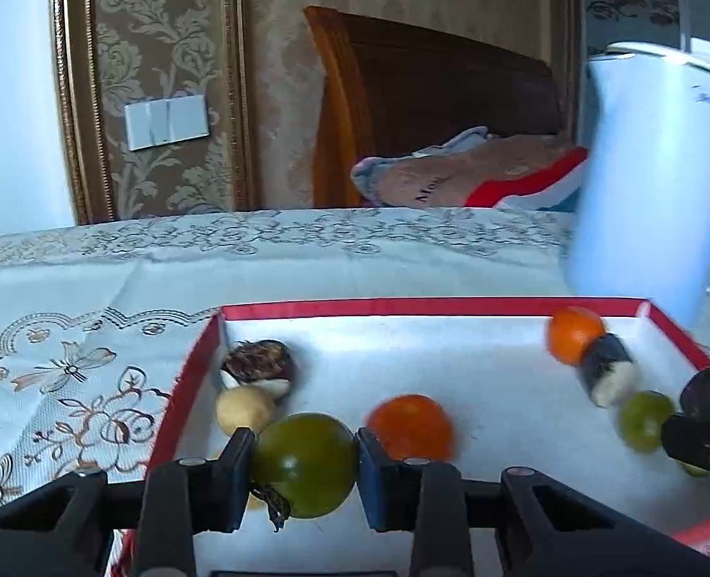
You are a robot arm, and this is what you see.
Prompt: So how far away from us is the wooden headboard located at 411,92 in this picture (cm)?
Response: About 131.1 cm from the camera.

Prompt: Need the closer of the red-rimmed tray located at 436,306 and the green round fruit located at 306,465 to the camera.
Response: The green round fruit.

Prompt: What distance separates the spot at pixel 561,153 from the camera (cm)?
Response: About 162.2 cm from the camera.

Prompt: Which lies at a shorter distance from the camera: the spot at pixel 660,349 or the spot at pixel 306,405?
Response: The spot at pixel 306,405, by the look of it.

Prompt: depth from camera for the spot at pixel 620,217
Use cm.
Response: About 35.3 cm.

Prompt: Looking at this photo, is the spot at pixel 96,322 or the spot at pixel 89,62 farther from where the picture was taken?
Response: The spot at pixel 89,62 is more distant.

